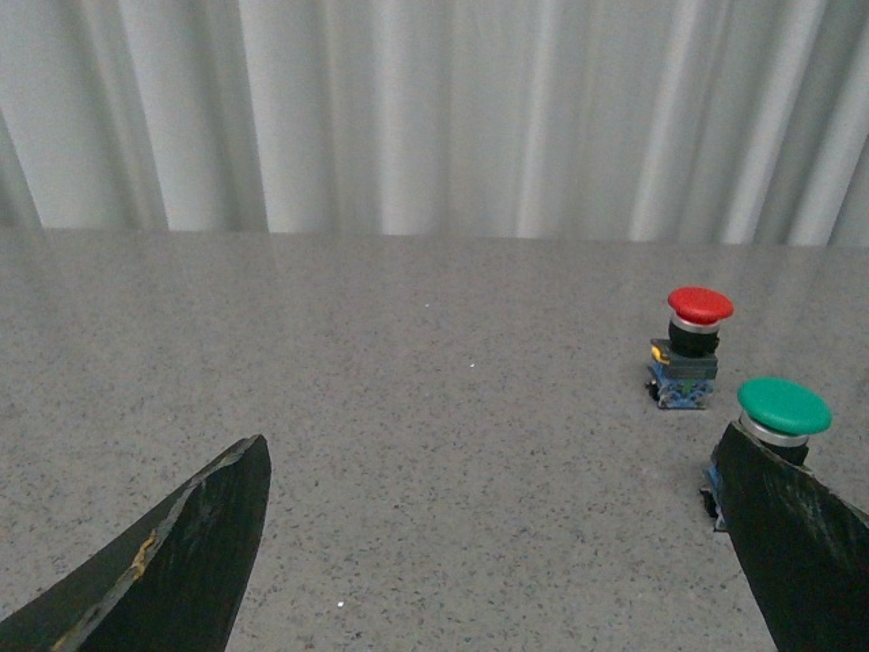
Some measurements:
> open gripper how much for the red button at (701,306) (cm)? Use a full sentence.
The width across the red button at (701,306) works out to 3.5 centimeters.
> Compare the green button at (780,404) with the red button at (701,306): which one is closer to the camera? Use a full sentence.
In the depth comparison of the green button at (780,404) and the red button at (701,306), the closer one is the green button.
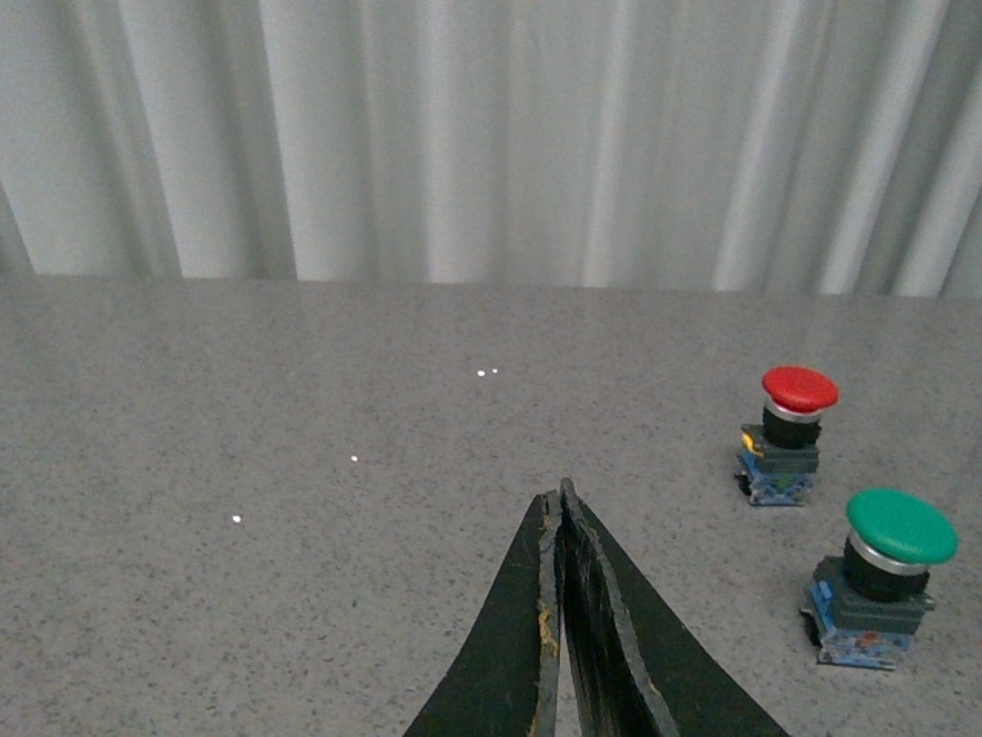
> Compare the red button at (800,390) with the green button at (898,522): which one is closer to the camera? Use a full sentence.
In the depth comparison of the red button at (800,390) and the green button at (898,522), the closer one is the green button.
